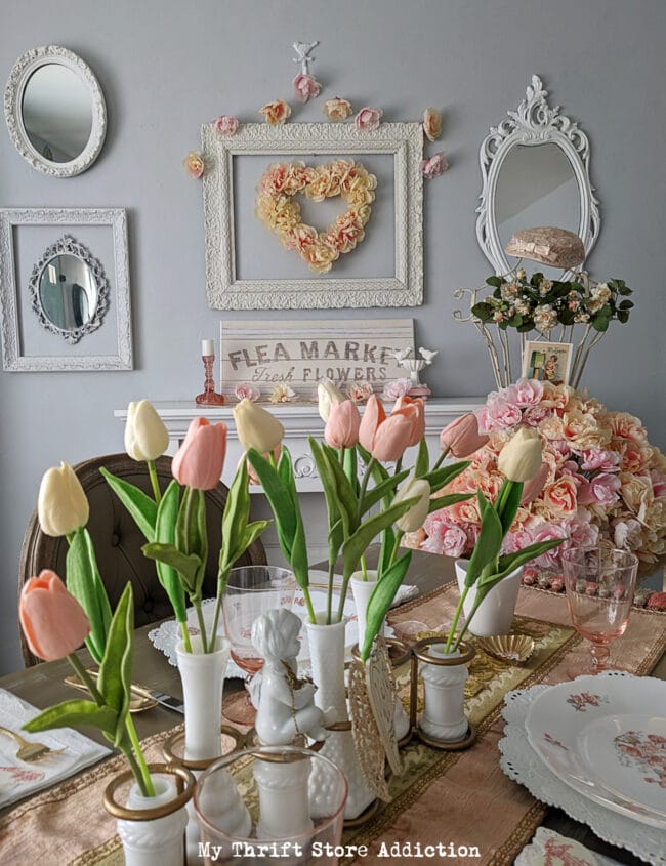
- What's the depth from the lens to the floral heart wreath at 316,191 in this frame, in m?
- It's 3.062m away.
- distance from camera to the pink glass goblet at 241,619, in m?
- 1.233m, roughly.
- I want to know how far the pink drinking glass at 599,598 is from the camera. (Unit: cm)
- The camera is 133.3cm from the pink drinking glass at 599,598.
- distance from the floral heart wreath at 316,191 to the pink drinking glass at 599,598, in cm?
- Estimated: 197.6cm.
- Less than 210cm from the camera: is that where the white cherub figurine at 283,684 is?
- Yes.
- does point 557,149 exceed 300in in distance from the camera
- No.
